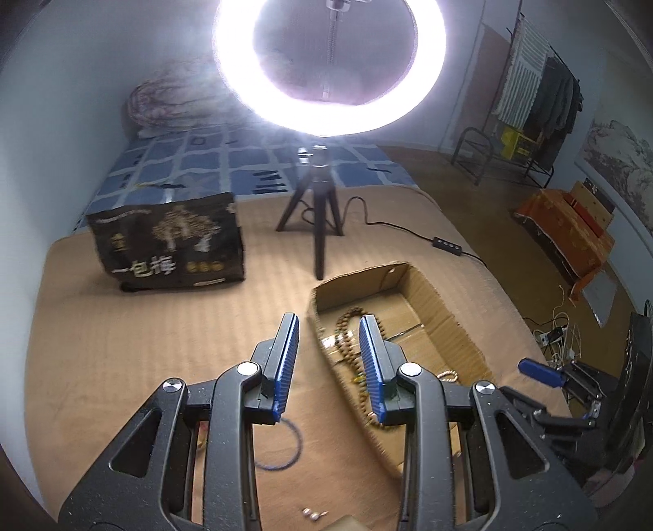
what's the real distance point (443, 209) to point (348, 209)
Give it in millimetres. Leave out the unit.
959
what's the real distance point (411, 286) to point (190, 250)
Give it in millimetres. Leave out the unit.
331
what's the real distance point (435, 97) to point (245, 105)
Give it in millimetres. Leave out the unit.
1921
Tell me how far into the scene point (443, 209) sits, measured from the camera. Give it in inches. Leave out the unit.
50.3
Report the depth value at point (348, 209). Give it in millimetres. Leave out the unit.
548
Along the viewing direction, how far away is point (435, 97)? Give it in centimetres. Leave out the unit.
153.7
